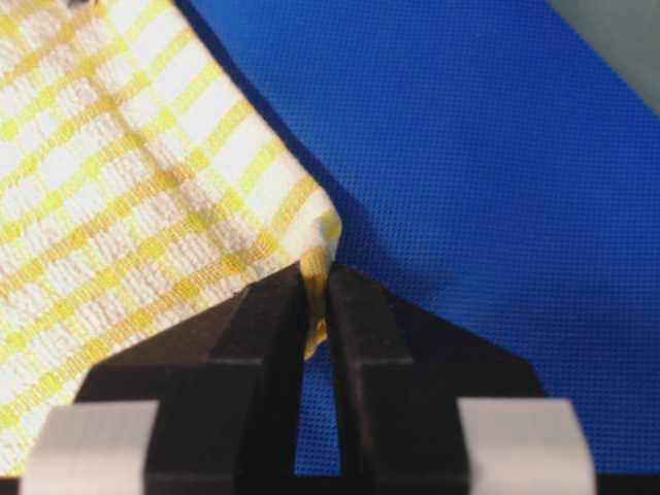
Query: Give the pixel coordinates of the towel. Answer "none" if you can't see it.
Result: (124, 186)
